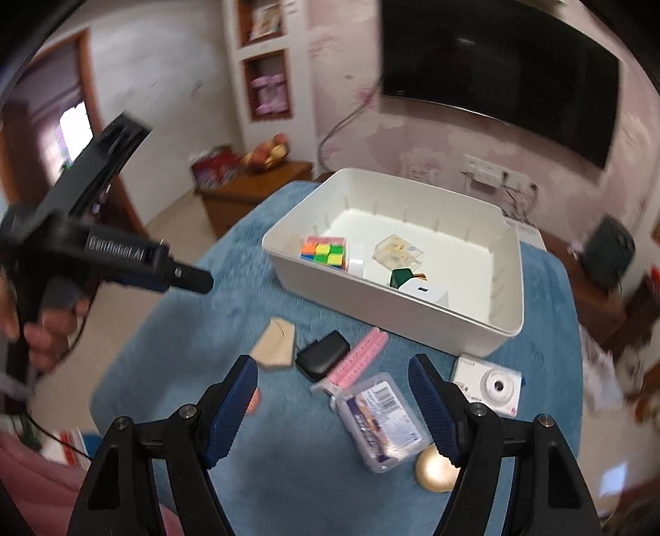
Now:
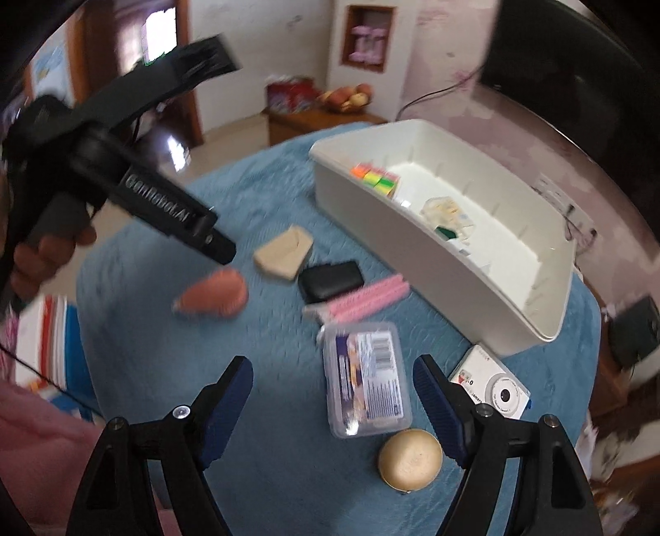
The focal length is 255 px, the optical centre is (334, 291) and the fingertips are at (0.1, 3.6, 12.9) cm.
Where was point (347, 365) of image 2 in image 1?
[363, 419]
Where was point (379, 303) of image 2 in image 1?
[368, 359]
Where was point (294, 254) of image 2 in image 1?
[284, 344]
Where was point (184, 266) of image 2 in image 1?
[193, 382]
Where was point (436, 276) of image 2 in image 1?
[405, 320]
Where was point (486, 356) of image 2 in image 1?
[471, 362]
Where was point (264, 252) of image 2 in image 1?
[258, 351]
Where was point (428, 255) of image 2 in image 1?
[391, 305]
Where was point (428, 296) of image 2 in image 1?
[405, 335]
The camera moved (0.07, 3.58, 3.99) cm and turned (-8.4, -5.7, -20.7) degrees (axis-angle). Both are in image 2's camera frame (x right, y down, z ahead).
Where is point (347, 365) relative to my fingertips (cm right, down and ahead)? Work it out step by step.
In image 1: (363, 419)
Lens distortion: too large to triangulate
Depth by eye ≈ 18.2 cm
Right of the camera = (x - centre x) · depth / focal length = (347 - 334) · 18.2 / 255 = 0.9 cm
Down from the camera = (y - centre y) · depth / focal length = (365 - 291) · 18.2 / 255 = 5.3 cm
From the fingertips = (right, down, depth) - fingertips = (0.9, 5.3, 18.2) - (0.1, 3.6, 12.9) = (0.8, 1.7, 5.3) cm
Between the fingers? no
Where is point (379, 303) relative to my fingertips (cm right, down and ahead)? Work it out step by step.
In image 1: (368, 359)
Lens distortion: too large to triangulate
Depth by eye ≈ 22.7 cm
Right of the camera = (x - centre x) · depth / focal length = (379 - 334) · 22.7 / 255 = 4.0 cm
Down from the camera = (y - centre y) · depth / focal length = (303 - 291) · 22.7 / 255 = 1.1 cm
From the fingertips = (right, down, depth) - fingertips = (4.0, 1.1, 22.7) - (0.1, 3.6, 12.9) = (3.9, -2.5, 9.8) cm
Between the fingers? no
